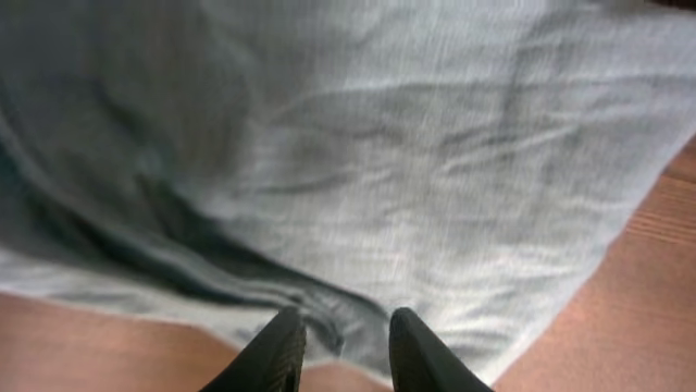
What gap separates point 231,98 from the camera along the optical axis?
12.3 centimetres

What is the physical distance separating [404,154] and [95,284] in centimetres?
16.1

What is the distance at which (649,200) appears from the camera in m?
0.142

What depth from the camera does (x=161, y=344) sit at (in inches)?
7.98

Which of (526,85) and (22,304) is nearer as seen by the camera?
(526,85)

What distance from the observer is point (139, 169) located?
0.139m

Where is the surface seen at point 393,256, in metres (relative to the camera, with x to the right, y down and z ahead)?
(0.022, 0.028, 0.161)

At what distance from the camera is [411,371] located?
70 mm

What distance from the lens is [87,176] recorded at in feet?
0.465

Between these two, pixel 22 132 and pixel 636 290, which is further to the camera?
pixel 636 290

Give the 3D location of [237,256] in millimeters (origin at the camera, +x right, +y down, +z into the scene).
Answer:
(-50, 28, 163)

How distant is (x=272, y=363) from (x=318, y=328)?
131 millimetres

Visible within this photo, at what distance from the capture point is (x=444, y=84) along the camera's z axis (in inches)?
4.67

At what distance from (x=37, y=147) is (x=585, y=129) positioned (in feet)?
0.675

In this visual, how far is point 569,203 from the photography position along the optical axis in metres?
0.143

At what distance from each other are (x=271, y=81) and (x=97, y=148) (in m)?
0.075

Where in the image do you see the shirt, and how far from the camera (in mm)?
(436,163), 135 mm

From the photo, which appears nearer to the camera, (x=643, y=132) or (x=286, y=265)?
(x=643, y=132)
